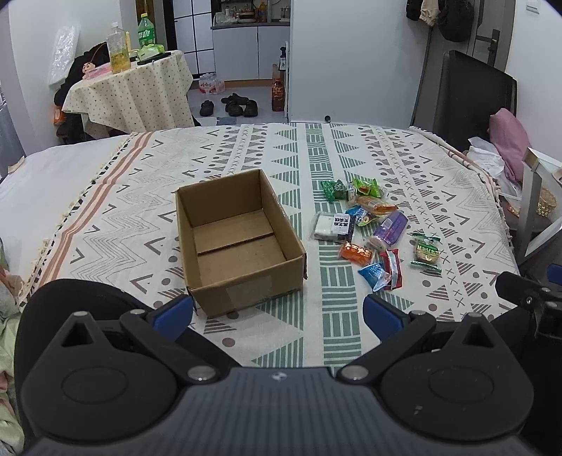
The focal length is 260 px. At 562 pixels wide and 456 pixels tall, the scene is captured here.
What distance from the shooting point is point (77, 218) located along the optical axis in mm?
511

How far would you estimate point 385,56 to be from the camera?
4.280 ft

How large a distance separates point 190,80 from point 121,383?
1.277 meters

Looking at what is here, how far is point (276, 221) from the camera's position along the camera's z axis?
16.16 inches

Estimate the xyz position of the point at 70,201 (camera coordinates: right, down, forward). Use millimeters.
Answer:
(-581, -89, 555)

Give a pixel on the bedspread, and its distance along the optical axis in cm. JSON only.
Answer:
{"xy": [351, 158], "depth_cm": 65.8}

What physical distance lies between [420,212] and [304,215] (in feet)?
0.859

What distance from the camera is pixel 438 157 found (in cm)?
65.2

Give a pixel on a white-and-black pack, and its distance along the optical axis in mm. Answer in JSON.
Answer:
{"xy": [332, 226], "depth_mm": 449}

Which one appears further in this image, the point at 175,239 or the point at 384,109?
the point at 384,109

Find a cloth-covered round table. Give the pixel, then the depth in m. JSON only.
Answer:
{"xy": [134, 91], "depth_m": 0.780}

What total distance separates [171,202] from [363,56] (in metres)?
1.544

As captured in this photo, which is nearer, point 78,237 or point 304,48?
point 78,237

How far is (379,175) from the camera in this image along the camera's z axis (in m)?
0.605

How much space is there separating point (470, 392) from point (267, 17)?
3.339 meters

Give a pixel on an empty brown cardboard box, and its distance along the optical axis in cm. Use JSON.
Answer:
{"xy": [242, 242], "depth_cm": 44.4}

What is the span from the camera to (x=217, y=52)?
2.244 metres

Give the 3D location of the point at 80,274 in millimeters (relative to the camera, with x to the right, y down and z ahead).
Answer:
(-388, 80, 400)

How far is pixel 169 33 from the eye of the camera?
7.679 ft

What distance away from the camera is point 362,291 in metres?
0.387

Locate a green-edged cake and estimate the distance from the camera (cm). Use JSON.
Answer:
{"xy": [426, 250], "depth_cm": 41.1}

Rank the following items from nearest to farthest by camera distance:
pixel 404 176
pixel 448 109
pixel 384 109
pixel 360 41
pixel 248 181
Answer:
pixel 248 181 < pixel 404 176 < pixel 448 109 < pixel 360 41 < pixel 384 109

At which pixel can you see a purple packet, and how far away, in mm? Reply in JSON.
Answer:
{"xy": [388, 233], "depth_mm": 429}
